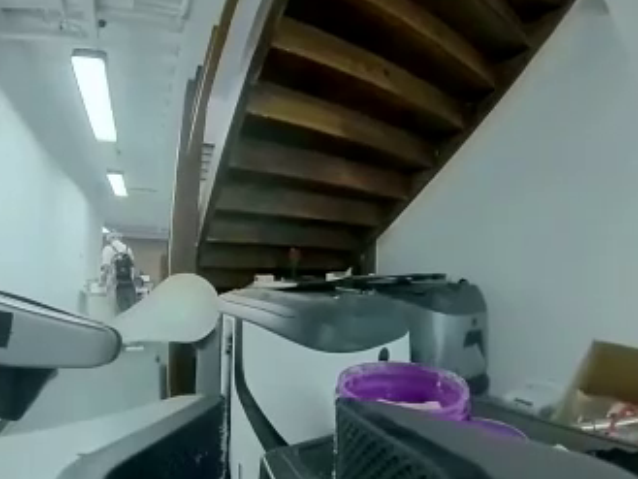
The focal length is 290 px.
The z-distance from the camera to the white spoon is seven inches.
